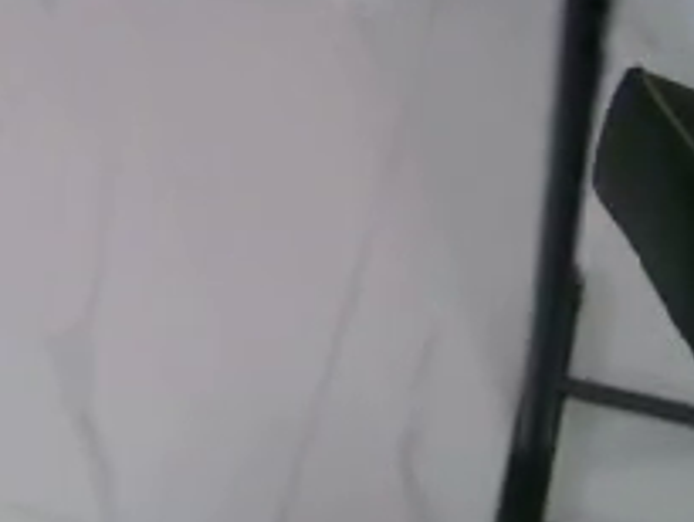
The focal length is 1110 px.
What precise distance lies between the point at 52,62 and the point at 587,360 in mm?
704

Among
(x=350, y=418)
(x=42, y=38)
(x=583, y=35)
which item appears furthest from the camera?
(x=42, y=38)

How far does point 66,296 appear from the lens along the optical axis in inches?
46.17

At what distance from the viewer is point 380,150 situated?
1.248 meters

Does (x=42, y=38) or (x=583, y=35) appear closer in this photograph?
(x=583, y=35)

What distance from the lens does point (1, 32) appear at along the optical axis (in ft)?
4.440

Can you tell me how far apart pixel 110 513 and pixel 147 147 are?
426 millimetres

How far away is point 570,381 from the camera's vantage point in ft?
3.598

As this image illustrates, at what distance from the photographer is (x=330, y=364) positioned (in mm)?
1130

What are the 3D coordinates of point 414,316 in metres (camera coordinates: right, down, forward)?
(0.062, 0.054, 1.154)

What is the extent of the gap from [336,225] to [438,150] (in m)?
0.143

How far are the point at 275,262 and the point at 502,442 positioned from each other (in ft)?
0.936

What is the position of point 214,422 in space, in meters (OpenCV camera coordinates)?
(-0.132, 0.158, 1.101)

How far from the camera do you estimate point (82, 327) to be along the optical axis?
3.787ft

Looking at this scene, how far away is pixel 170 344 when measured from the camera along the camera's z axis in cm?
114.3

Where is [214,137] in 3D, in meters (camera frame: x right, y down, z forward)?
(-0.153, -0.143, 1.266)

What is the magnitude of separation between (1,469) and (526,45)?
2.443 ft

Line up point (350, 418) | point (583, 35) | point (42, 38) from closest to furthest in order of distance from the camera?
point (583, 35)
point (350, 418)
point (42, 38)

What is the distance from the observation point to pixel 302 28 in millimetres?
1331

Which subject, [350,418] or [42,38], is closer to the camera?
[350,418]

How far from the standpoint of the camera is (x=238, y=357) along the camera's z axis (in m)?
1.134

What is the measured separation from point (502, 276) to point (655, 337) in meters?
0.146
